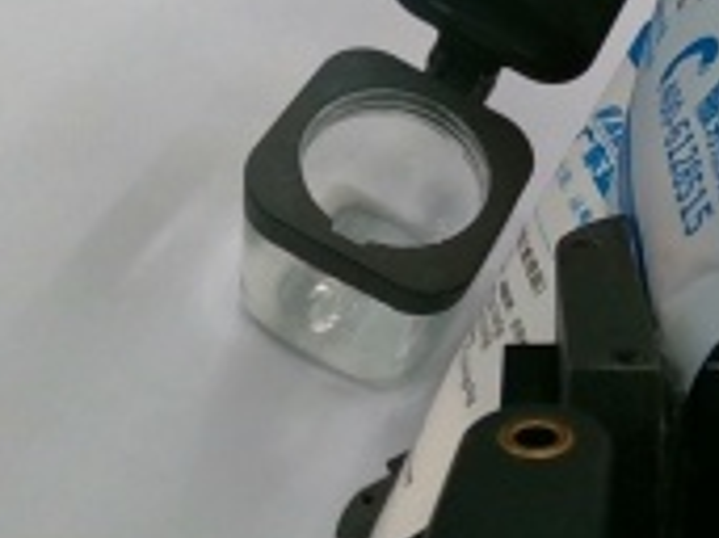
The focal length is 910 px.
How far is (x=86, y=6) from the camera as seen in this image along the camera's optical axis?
1.292ft

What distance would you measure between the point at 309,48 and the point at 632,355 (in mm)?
337

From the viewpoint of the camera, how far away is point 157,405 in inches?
12.39

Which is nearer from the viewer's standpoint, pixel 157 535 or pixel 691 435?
pixel 691 435

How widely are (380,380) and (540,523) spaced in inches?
10.11

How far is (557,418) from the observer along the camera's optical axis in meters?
0.076

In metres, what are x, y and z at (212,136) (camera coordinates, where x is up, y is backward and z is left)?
(0.051, -0.370, 0.054)

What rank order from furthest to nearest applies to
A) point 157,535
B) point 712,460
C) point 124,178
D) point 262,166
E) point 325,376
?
point 124,178 → point 325,376 → point 157,535 → point 262,166 → point 712,460

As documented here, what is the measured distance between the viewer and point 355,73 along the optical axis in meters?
0.289

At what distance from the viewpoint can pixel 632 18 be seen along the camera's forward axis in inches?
17.20

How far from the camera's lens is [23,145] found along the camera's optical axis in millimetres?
358

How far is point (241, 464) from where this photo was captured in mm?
307

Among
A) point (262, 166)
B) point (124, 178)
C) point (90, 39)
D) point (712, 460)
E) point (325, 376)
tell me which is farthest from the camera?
point (90, 39)

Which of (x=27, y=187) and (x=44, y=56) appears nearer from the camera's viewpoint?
(x=27, y=187)

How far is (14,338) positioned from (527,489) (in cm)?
28.1

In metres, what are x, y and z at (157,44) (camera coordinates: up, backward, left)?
(0.090, -0.389, 0.078)

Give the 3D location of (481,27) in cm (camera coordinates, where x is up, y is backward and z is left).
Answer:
(7.5, -28.1, -3.8)

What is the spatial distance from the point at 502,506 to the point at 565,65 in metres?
0.232

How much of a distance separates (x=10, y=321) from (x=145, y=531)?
8.4cm

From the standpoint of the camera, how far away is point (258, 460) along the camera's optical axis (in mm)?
308

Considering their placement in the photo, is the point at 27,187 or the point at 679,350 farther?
the point at 27,187

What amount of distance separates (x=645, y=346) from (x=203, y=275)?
0.270 meters

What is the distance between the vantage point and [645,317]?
0.088 metres
